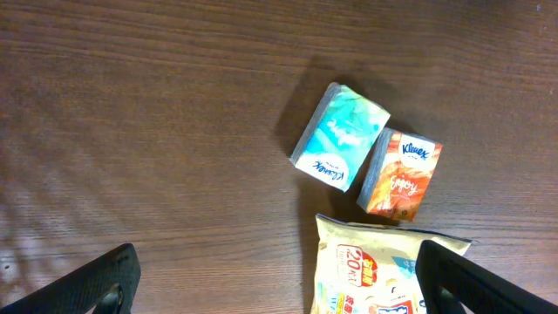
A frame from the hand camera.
The true width of the teal tissue pack at (350, 118) is 5.4 centimeters.
The span of the orange Kleenex pack at (405, 156) from edge to edge is 5.4 centimeters.
